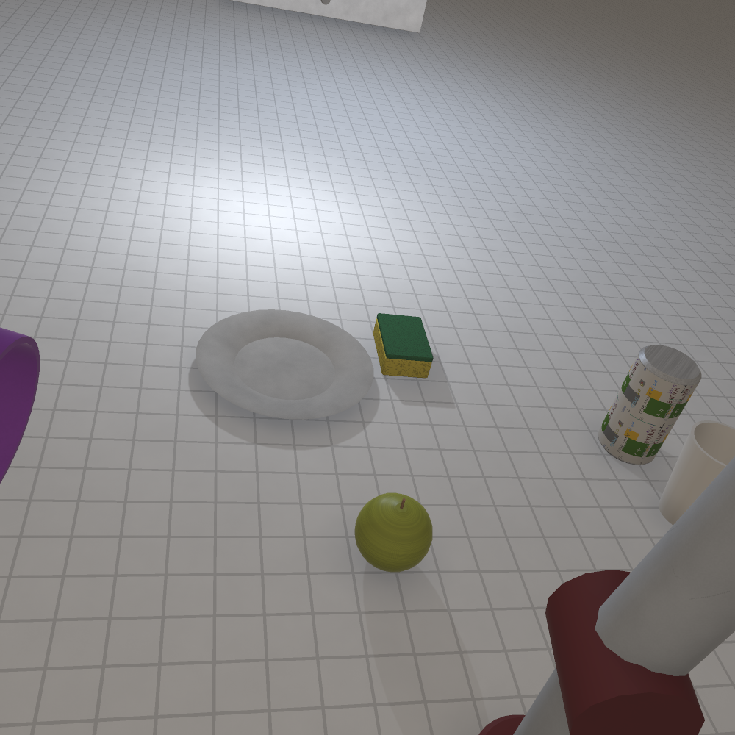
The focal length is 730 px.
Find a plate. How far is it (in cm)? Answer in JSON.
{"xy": [284, 364], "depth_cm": 82.4}
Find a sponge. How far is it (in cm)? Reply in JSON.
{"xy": [402, 345], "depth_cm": 84.9}
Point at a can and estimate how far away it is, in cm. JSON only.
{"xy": [648, 403], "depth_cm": 75.7}
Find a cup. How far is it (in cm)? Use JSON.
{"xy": [697, 467], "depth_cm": 69.6}
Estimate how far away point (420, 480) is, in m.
0.724
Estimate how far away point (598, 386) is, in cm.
91.6
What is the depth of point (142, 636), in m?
0.539
